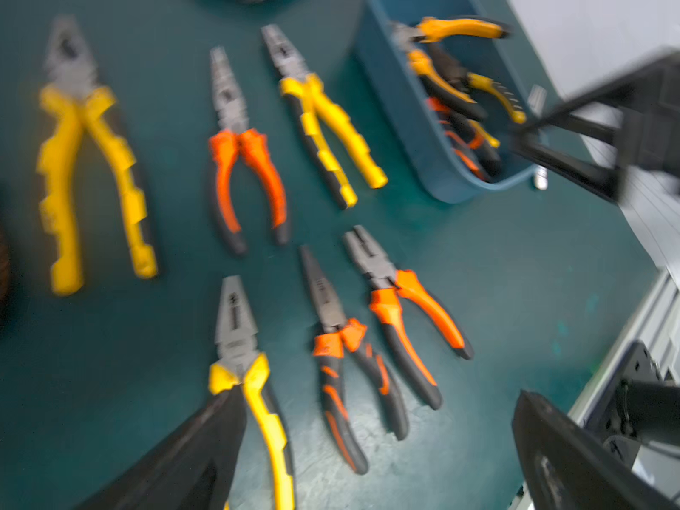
<question>Left/right offset of the pliers at pixel (x=392, y=282) with respect to the end effector? Tell me briefly.</question>
<answer>Something like 1.1 centimetres to the right.</answer>
<question>Tell me the sideways distance I'd have to cover to line up with the blue storage box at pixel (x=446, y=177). Tell me briefly.</question>
<answer>6.4 centimetres to the right, roughly.</answer>
<question>How far does the hand have to reach forward to get level with the blue storage box? Tell me briefly.</question>
<answer>Approximately 21.6 centimetres.</answer>
